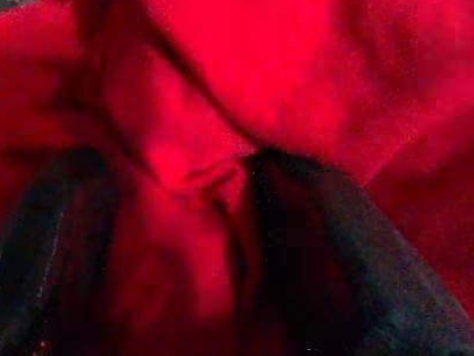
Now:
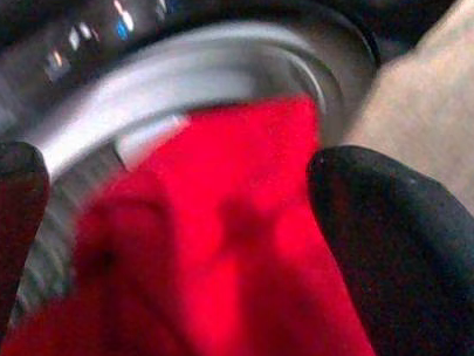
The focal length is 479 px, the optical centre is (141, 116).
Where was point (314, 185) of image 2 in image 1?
on the gripper
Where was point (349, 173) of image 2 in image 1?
on the gripper
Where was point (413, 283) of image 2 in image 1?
on the gripper
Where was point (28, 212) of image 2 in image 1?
on the gripper
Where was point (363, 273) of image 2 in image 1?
on the gripper
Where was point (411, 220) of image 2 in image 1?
on the gripper
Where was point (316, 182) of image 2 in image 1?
on the gripper
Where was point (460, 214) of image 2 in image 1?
on the gripper
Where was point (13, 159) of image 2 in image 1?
on the gripper
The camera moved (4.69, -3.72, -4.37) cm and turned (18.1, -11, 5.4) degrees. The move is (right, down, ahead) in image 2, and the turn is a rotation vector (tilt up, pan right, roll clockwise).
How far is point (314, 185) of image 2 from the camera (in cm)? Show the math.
In image 1: it moves with the camera, so can't triangulate
Depth ≈ 10.5 cm
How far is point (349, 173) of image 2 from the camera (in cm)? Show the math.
In image 1: it moves with the camera, so can't triangulate
Depth ≈ 8.8 cm
